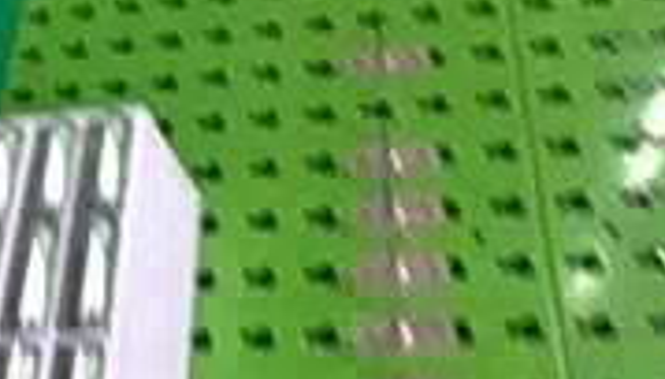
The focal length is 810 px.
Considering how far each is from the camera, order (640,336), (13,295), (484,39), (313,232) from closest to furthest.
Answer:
(13,295) → (640,336) → (313,232) → (484,39)

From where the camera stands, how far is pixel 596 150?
0.67 metres

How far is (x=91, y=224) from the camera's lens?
1.677 ft

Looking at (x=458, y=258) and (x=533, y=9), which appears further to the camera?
(x=533, y=9)

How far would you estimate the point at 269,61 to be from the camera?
74.6 cm

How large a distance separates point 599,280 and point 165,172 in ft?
1.09

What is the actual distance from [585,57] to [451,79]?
0.11 m

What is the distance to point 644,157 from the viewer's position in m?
0.66

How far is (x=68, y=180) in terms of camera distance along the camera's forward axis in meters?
0.53

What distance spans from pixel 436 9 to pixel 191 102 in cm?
24.4

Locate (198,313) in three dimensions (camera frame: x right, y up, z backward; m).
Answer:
(-0.109, -0.099, -0.648)

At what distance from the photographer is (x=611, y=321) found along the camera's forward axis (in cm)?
60.6

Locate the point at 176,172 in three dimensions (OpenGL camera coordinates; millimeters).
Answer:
(-124, 14, -628)

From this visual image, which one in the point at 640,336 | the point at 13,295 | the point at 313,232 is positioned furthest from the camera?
the point at 313,232

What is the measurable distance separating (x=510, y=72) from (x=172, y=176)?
0.31 m

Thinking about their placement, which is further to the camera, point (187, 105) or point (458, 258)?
point (187, 105)

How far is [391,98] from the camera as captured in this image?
71.0cm

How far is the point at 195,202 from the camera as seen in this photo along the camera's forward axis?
668 mm

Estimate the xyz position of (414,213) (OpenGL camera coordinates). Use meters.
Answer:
(0.064, -0.018, -0.661)

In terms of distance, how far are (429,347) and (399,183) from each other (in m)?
0.14

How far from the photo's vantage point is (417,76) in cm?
71.7

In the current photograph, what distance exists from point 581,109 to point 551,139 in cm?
3.7
